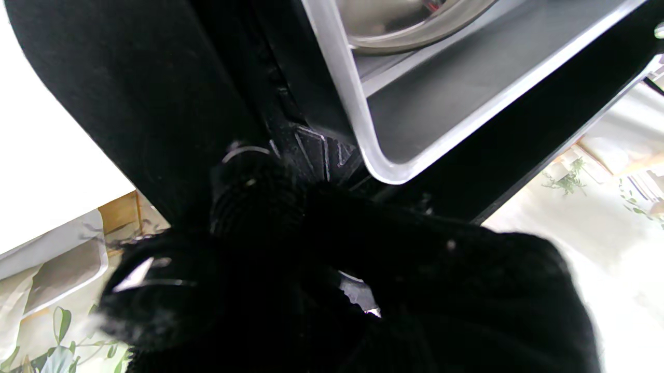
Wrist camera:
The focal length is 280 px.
Of pixel (76, 299) and pixel (525, 195), the one nearer the lens is pixel (76, 299).
Of pixel (64, 128) and pixel (27, 314), the camera is farther from pixel (27, 314).
Pixel (88, 174) appears at a camera distance of 40.2cm.
Pixel (100, 278) has a depth from the camera of 58.6cm.
The range from the camera to pixel (619, 225) is 74.2cm.
Going straight from pixel (76, 299) to pixel (64, 128) covers 42.2cm.
